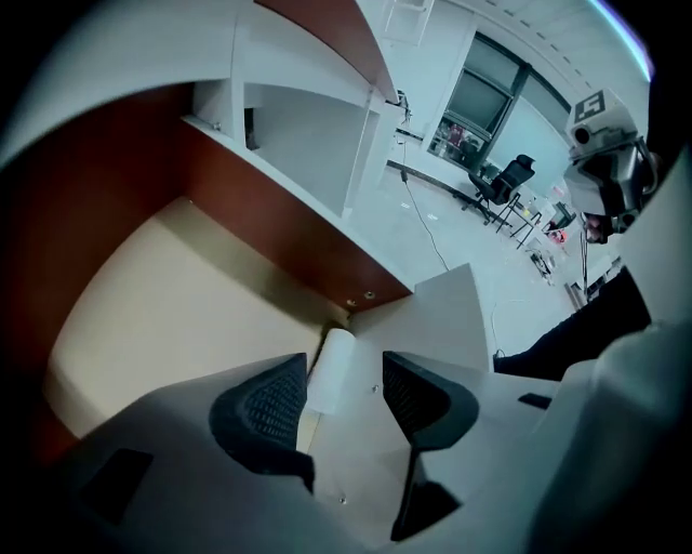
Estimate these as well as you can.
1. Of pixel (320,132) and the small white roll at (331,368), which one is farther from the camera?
Pixel (320,132).
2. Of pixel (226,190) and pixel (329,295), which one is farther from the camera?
Pixel (329,295).
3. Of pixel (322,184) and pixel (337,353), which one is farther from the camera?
Pixel (322,184).
